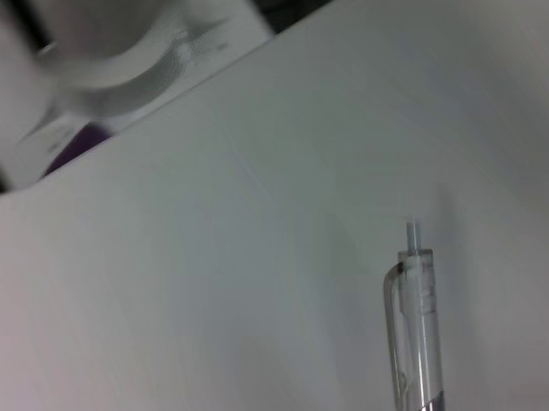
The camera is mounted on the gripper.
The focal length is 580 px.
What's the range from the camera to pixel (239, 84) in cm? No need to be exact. 26 cm
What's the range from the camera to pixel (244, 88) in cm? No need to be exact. 26 cm
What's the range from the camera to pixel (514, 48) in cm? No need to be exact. 28 cm
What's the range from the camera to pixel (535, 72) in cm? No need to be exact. 28 cm
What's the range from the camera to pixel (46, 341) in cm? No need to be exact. 24 cm
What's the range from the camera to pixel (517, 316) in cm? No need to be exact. 25 cm
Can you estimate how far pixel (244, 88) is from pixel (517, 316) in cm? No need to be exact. 16 cm
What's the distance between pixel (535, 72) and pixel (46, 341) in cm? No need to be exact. 25 cm
